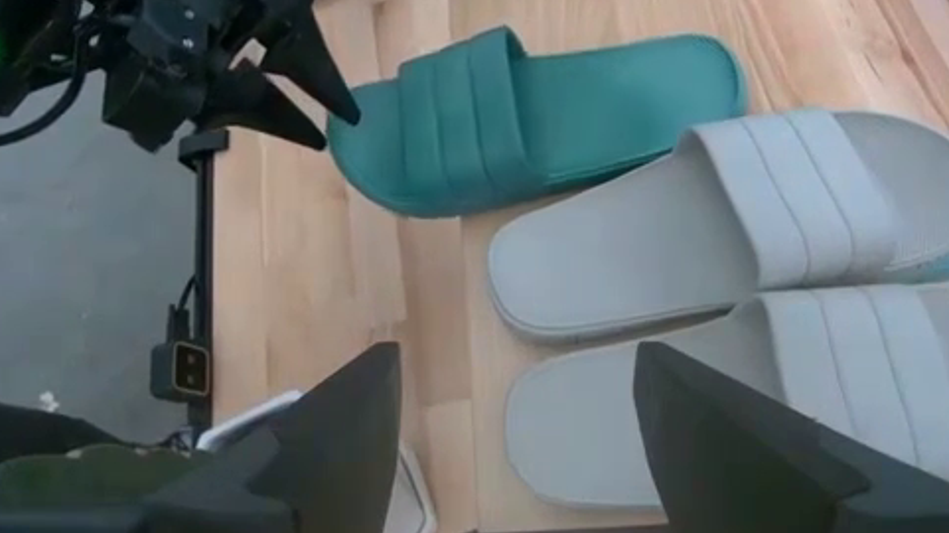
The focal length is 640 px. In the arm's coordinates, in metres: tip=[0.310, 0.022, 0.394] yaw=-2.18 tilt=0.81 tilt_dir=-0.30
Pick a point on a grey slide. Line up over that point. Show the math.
Grey slide: at (811, 198)
Spot straight below the gripper: (629, 470)
Offset right in the image ≈ 0.101 m
Offset up in the image ≈ 0.121 m
Image right, in the arm's axes = (cos(yaw), sin(yaw)) = (cos(-2.18), sin(-2.18)) = (-0.572, -0.820)
Image up, in the arm's axes = (-sin(yaw), cos(yaw)) = (0.820, -0.572)
Move = offset right · image right + offset up · image up = 0.101 · (-0.572, -0.820) + 0.121 · (0.820, -0.572) = (0.041, -0.152) m
Target = tip + move = (0.310, 0.022) + (0.041, -0.152) = (0.351, -0.130) m
Distance to move = √(0.041² + (-0.152)²) = 0.157 m
Lined up before moving (within 0.02 m)? 0.157 ≥ 0.02, so no
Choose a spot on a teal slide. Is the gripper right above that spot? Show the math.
Teal slide: at (500, 127)
Spot straight below the gripper: (629, 470)
Offset right in the image ≈ -0.052 m
Offset up in the image ≈ 0.183 m
Image right, in the arm's axes = (cos(yaw), sin(yaw)) = (cos(-2.18), sin(-2.18)) = (-0.572, -0.820)
Image up, in the arm's axes = (-sin(yaw), cos(yaw)) = (0.820, -0.572)
Move = offset right · image right + offset up · image up = -0.052 · (-0.572, -0.820) + 0.183 · (0.820, -0.572) = (0.180, -0.062) m
Target = tip + move = (0.310, 0.022) + (0.180, -0.062) = (0.490, -0.040) m
Distance to move = √(0.180² + (-0.062)²) = 0.190 m
Lined up (within 0.02 m)? 0.190 ≥ 0.02, so no
